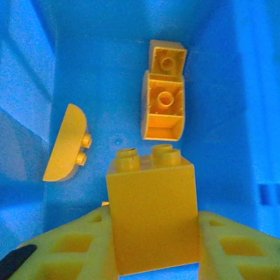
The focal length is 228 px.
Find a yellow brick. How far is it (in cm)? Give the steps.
Position in the image: (150, 199)
Opposite edges: (110, 213), (197, 204)
Span in pixels = sqrt((197 - 110)**2 + (213 - 204)**2) = 87 px
Actual span ~ 3.2 cm
Depth = focal length * actual span / span in pixels = 228 * 3.2 / 87 = 8.4 cm
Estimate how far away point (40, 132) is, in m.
0.181
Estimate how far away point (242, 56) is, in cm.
13.4
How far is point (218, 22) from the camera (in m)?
0.163
